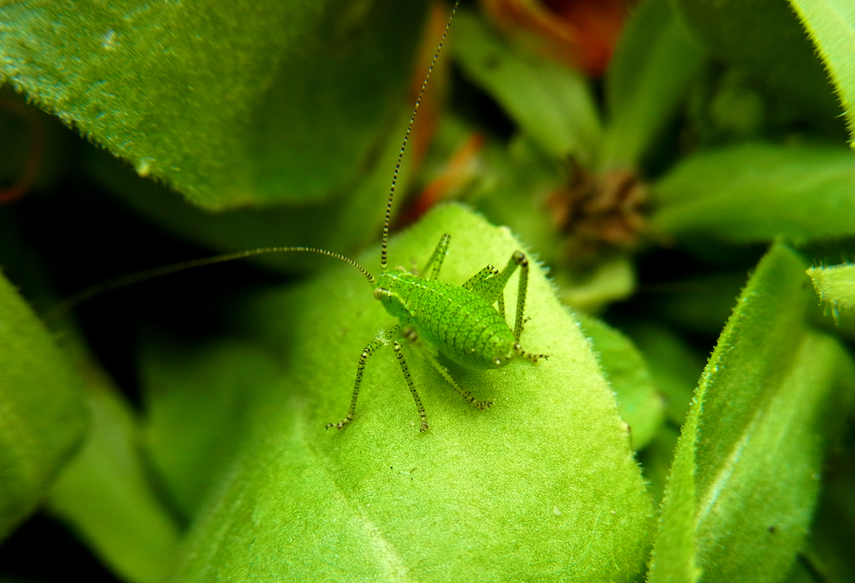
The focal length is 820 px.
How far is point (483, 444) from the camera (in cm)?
3.6
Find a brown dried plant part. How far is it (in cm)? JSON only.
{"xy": [599, 211], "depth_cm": 5.0}
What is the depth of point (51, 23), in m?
0.04
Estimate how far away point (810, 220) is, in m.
0.04
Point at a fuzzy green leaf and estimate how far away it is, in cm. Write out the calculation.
Position in the image: (531, 90)
Edges: (454, 25), (598, 146)
Size in pixels = √((598 − 454)² + (146 − 25)²) = 188 px
Physical size ≈ 1.2 cm
Distance = focal length × physical size / size in pixels = 820 × 1.2 / 188 = 5.2 cm
